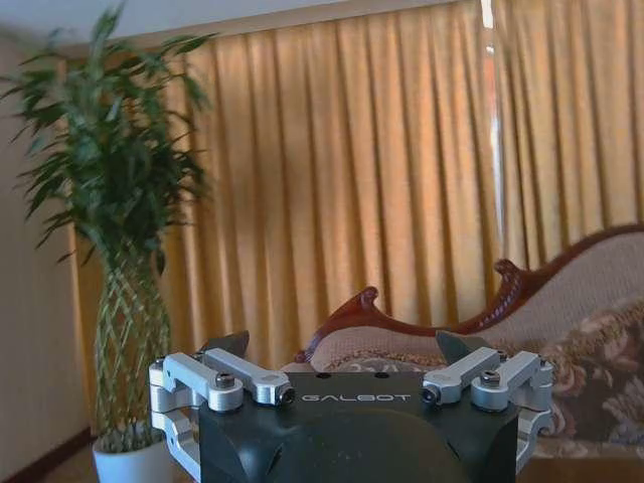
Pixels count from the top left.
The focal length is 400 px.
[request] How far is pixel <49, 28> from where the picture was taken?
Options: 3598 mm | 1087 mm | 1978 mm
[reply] 1978 mm
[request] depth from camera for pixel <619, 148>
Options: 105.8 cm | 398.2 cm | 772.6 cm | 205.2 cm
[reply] 205.2 cm
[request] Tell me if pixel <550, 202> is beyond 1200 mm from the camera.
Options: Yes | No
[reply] Yes
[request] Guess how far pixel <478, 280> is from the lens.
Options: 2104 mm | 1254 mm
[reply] 2104 mm
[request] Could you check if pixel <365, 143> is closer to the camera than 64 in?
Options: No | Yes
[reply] No
